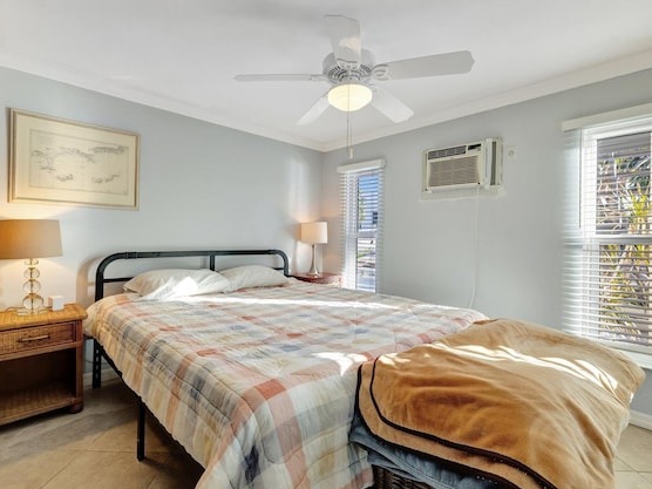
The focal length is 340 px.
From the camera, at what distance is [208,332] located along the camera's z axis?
1.70 m

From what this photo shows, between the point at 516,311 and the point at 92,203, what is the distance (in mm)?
3504

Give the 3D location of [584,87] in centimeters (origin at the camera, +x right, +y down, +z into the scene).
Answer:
(186, -113, 248)

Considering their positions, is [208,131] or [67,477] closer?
[67,477]

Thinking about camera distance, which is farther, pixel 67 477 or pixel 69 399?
pixel 69 399

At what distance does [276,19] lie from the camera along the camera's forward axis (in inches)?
73.7

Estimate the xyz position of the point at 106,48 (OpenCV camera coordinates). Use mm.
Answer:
(-1426, -1268, 2178)

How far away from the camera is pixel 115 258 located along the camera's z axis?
8.72 ft

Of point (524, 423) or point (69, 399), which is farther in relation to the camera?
point (69, 399)

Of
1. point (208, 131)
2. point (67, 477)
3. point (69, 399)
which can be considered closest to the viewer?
point (67, 477)

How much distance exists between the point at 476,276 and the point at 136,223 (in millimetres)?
2981

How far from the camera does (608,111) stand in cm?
236

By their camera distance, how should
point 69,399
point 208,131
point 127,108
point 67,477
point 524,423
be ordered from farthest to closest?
point 208,131 > point 127,108 > point 69,399 > point 67,477 > point 524,423

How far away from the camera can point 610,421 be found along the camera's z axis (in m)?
1.07

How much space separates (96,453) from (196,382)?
119cm

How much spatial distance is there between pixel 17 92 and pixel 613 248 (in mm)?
4278

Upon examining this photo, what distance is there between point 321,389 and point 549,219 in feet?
7.80

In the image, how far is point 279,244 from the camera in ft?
13.0

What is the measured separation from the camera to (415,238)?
346cm

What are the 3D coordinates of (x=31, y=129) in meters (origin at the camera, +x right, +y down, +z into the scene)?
(-2.08, -0.81, 2.36)

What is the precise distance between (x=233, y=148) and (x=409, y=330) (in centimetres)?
264

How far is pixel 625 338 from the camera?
7.65ft

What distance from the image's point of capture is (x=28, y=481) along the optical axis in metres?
1.62
